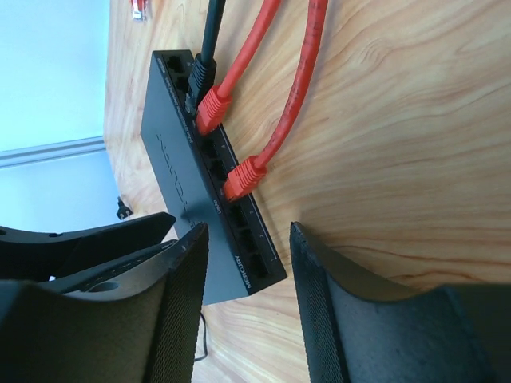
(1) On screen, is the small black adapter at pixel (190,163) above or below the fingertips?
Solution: The small black adapter at pixel (190,163) appears above the fingertips in the photo.
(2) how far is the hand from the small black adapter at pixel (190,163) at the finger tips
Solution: Estimated at 6.1 cm.
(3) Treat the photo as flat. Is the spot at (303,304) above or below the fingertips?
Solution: The spot at (303,304) appears below the fingertips in the photo.
